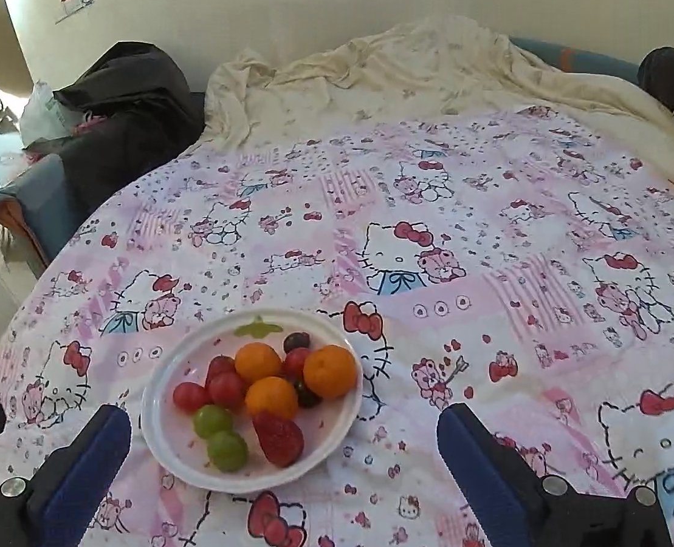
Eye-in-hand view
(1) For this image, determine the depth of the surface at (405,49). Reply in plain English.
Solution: The depth is 124.5 cm.
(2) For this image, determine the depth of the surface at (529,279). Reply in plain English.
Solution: The depth is 35.2 cm.
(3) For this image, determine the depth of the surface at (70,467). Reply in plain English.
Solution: The depth is 6.4 cm.
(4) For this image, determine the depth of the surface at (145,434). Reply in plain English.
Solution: The depth is 26.1 cm.
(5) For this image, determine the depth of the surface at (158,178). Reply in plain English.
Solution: The depth is 66.7 cm.
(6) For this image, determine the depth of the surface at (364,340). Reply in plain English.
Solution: The depth is 34.4 cm.
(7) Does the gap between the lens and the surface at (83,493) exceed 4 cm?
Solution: yes
